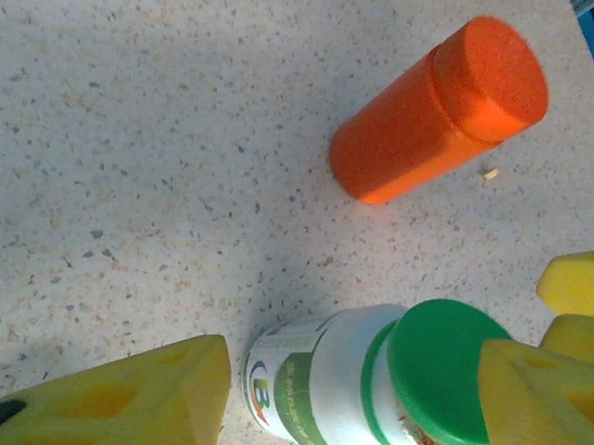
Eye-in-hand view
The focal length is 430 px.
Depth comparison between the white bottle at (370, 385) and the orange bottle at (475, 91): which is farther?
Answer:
the orange bottle
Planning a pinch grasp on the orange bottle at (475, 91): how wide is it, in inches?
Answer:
1.9 in
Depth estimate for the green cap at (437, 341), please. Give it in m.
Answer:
0.113 m
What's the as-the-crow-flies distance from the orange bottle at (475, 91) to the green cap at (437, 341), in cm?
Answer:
9.7 cm
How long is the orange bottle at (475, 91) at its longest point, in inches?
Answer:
4.5 in
